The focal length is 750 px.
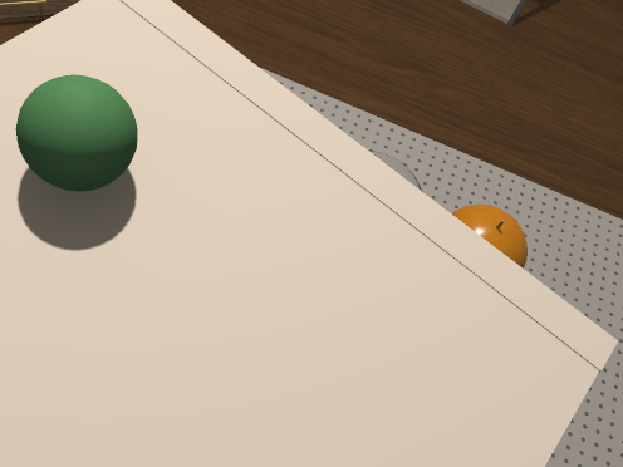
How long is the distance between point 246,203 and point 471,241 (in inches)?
3.68

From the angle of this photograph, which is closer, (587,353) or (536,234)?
(587,353)

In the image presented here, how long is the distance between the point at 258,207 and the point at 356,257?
4.3cm

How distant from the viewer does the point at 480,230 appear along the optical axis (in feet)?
1.894

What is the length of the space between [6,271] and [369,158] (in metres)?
0.149

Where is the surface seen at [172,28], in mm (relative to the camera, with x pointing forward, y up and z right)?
(333, 90, -61)

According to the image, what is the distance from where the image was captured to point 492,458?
0.260 metres

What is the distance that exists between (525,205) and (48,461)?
21.62 inches

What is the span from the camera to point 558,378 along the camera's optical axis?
283 millimetres

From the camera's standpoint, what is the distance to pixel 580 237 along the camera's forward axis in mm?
686

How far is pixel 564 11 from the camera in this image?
235.9cm

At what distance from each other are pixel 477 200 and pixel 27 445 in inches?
20.50

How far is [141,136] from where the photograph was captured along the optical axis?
30.0 cm

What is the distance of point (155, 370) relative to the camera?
0.251 metres

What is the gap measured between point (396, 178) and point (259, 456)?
0.430 feet

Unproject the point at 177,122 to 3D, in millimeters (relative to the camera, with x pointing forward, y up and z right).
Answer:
(307, 45, -54)

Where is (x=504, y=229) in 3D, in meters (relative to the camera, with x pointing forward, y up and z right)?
(0.581, 0.003, 0.150)

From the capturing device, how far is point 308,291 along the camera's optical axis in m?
0.279

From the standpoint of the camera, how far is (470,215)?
0.588 metres
